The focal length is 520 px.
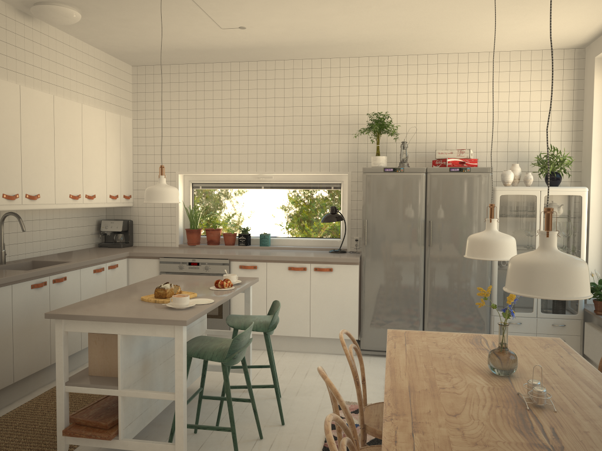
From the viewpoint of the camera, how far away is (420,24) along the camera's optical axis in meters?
4.25

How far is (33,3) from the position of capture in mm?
3839

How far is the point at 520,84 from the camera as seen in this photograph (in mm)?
4991

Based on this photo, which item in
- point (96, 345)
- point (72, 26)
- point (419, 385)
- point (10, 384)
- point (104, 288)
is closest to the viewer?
point (419, 385)

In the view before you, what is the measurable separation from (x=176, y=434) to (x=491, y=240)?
184cm

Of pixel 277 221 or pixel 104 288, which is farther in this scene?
pixel 277 221

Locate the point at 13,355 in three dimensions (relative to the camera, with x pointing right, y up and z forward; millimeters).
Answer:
(-2006, -936, 3642)

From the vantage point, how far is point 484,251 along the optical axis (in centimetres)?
223

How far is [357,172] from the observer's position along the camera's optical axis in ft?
17.4

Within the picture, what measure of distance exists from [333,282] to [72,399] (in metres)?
2.33

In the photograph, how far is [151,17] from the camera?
413 centimetres

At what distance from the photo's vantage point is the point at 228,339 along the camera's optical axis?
3041mm

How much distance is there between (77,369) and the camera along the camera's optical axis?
14.6ft

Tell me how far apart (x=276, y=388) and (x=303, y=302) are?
1.55 m

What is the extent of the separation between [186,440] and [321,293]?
2.33 metres

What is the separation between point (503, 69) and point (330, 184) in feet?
6.62

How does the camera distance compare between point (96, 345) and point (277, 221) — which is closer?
point (96, 345)

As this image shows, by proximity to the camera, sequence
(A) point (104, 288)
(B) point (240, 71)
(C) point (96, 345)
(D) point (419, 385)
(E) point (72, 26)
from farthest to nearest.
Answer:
1. (B) point (240, 71)
2. (A) point (104, 288)
3. (E) point (72, 26)
4. (C) point (96, 345)
5. (D) point (419, 385)

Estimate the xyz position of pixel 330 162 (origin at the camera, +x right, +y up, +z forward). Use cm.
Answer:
(30, 60, 534)

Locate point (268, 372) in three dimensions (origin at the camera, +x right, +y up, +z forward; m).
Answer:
(-0.28, -1.28, 4.40)

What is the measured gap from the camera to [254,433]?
328 cm

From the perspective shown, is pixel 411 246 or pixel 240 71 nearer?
pixel 411 246

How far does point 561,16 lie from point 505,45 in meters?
0.78
